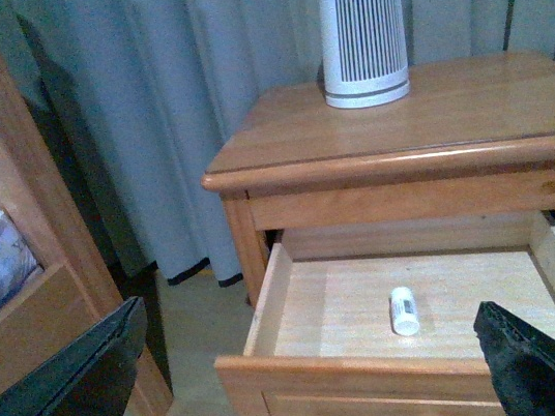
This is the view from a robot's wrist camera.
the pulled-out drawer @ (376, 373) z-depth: 340 mm.
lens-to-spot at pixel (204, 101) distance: 899 mm.
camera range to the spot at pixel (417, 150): 457 mm.
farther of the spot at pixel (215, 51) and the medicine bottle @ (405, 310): The spot at pixel (215, 51).
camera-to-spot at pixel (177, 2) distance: 800 mm.
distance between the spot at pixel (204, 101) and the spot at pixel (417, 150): 565 mm.
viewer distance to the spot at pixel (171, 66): 840 mm.
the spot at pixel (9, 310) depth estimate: 513 mm.
